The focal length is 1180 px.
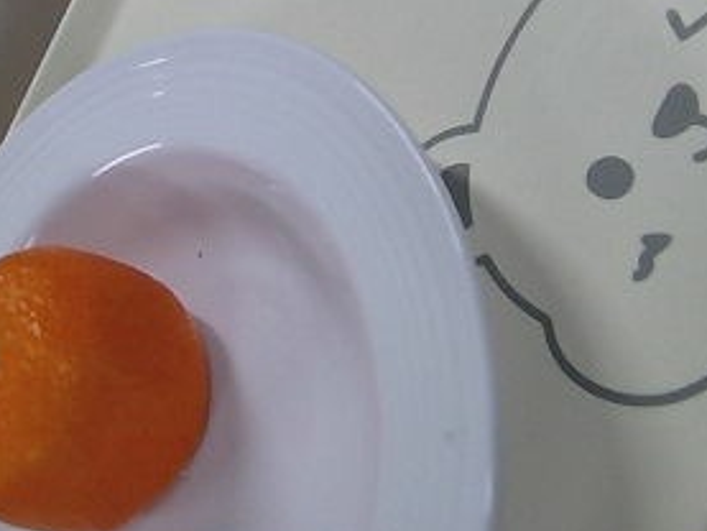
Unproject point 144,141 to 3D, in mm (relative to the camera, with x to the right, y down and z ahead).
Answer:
(-50, -29, 278)

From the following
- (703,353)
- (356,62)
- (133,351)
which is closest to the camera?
(703,353)

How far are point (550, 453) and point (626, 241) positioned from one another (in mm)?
45

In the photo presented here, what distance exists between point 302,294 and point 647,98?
0.274 ft

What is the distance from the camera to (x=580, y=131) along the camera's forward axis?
261 millimetres

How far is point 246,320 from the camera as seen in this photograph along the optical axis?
0.904 ft

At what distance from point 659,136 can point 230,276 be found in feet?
0.326

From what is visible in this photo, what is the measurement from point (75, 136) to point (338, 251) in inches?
3.73

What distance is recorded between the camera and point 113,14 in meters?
0.382

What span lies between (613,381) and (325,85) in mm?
82

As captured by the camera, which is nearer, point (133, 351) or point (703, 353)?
point (703, 353)

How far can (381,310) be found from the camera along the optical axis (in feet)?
0.734

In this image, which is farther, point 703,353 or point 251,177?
point 251,177

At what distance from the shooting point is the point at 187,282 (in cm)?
28.6

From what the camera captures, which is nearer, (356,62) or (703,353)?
(703,353)

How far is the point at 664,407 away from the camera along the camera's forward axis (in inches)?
9.21

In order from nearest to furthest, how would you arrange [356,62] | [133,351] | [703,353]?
[703,353], [133,351], [356,62]

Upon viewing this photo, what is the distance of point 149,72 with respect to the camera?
28.3 centimetres

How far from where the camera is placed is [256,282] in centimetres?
27.3

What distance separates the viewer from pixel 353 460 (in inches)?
9.78

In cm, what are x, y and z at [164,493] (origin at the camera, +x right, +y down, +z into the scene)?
(-4.4, 5.3, 27.7)

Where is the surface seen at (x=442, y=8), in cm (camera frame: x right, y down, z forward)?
(2.2, -6.4, 29.3)

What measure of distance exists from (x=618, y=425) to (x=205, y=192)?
10.2 centimetres
